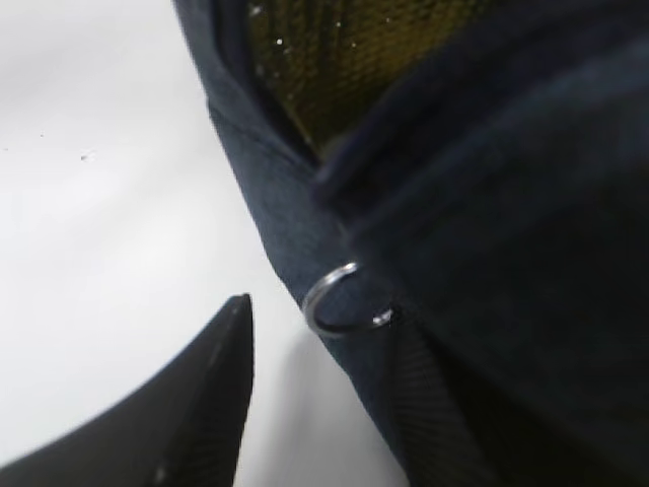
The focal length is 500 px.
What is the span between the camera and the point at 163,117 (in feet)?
0.893

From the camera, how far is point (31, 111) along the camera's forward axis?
0.285 meters

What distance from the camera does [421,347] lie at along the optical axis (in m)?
0.093

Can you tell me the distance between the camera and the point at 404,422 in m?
0.110

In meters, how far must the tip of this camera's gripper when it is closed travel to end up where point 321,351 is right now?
0.063

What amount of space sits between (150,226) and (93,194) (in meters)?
0.039

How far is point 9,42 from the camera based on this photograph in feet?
1.096

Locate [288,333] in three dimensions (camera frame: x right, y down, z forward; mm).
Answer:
(-14, 41, 187)

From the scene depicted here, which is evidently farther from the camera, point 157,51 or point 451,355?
point 157,51

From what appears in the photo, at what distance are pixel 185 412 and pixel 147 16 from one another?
331 mm

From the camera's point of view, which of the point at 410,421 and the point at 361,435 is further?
the point at 361,435

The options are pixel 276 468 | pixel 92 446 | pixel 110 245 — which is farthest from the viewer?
pixel 110 245

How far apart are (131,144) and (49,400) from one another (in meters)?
0.132

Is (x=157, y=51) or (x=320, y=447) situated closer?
(x=320, y=447)

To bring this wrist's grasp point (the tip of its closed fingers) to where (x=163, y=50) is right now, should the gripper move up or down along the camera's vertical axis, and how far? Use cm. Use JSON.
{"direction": "up", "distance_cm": 13.5}

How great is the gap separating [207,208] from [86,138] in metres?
0.091

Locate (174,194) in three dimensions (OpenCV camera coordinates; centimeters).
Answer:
(-7.2, -1.5, 23.6)

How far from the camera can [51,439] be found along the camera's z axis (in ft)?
0.563

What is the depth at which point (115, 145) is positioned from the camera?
10.30 inches

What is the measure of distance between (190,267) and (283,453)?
0.086 metres

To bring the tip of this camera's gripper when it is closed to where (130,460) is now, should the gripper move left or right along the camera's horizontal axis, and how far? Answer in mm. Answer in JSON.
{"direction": "left", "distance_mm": 23}

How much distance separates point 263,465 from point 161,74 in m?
0.229

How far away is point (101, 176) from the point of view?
0.249m

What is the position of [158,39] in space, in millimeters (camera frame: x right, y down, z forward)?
(-108, -119, 321)

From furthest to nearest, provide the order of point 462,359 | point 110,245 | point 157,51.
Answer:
1. point 157,51
2. point 110,245
3. point 462,359

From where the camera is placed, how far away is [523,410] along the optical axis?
0.237 ft

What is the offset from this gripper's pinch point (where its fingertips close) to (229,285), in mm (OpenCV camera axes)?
(-38, -1, 81)
